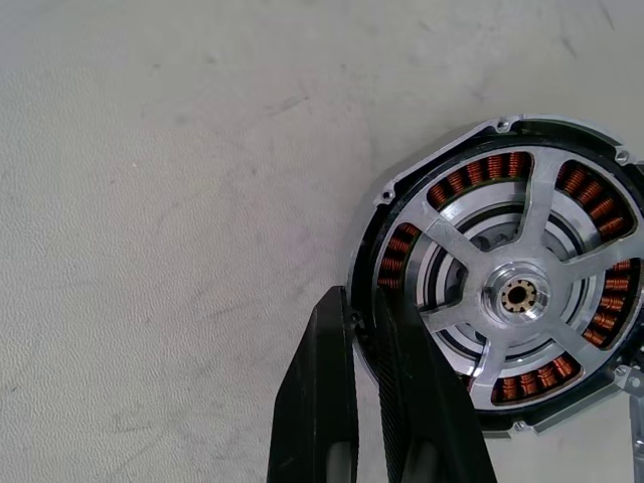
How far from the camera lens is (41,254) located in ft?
0.33

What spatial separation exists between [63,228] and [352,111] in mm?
85

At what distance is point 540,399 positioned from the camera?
105 mm

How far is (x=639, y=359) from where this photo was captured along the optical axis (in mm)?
102

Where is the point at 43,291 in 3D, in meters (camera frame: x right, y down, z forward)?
(-0.070, 0.013, 0.101)

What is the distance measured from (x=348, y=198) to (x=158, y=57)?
6.4 centimetres

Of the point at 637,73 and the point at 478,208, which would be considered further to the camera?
the point at 637,73

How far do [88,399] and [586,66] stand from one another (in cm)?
19.2

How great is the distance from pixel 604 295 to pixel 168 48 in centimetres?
13.4

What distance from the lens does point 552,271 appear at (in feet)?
0.32

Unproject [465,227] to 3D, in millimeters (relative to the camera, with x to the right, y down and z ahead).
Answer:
(38, -3, 102)

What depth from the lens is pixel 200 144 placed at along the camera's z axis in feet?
0.36

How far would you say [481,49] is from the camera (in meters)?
0.13

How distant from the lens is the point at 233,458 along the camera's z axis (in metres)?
0.11

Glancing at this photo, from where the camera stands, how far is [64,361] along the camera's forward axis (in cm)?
10.4

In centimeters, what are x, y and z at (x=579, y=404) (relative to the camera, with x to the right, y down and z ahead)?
(7.0, 4.3, 10.3)

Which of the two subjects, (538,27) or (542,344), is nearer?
(542,344)

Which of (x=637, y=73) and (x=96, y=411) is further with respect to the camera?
(x=637, y=73)

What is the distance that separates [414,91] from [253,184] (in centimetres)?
5.8

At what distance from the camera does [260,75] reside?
113mm

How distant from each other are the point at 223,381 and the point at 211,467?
2.5 centimetres
